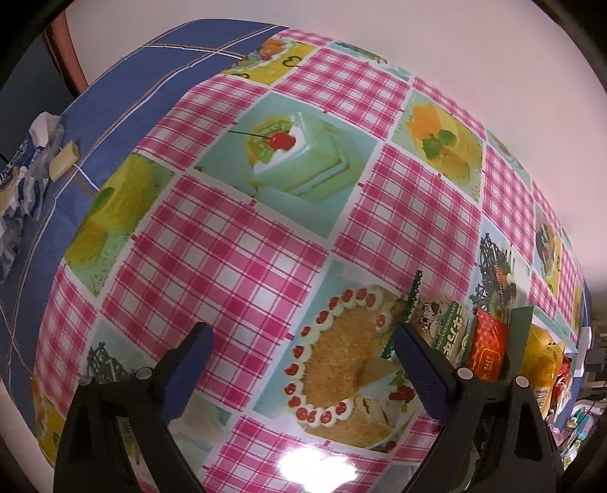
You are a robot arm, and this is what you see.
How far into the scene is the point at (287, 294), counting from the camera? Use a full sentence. The camera is separated from the point at (287, 294) by 14.4 centimetres.
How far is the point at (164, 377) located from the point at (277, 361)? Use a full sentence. A straight line from the point at (164, 377) to the point at (277, 361) would be 8.0 centimetres long.
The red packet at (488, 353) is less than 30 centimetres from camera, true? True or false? true
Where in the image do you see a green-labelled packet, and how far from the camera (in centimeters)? (444, 326), 13.3 centimetres
